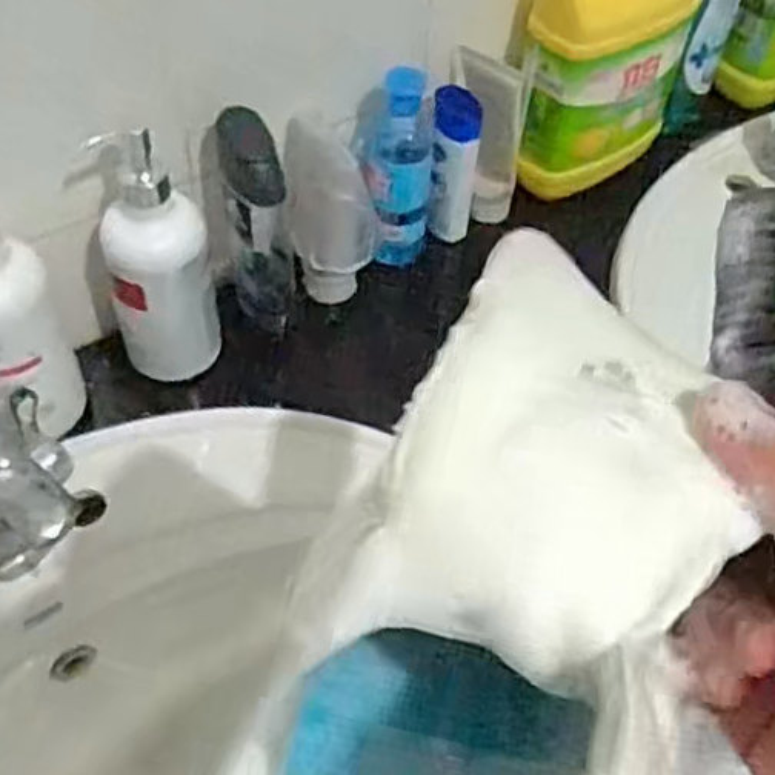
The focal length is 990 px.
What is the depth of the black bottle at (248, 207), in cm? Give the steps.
Edge pixels: (241, 105), (273, 334)
Physical span ≈ 16.0 cm
Span in the image = √((273 - 241)² + (334 - 105)²) = 231 px
Distance = focal length × physical span / span in the image = 990 × 16.0 / 231 = 68.6 cm
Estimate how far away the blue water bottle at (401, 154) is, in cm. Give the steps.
Edge pixels: (394, 66), (407, 266)
Physical span ≈ 14.9 cm
Span in the image = √((407 - 394)² + (266 - 66)²) = 200 px
Distance = focal length × physical span / span in the image = 990 × 14.9 / 200 = 73.8 cm
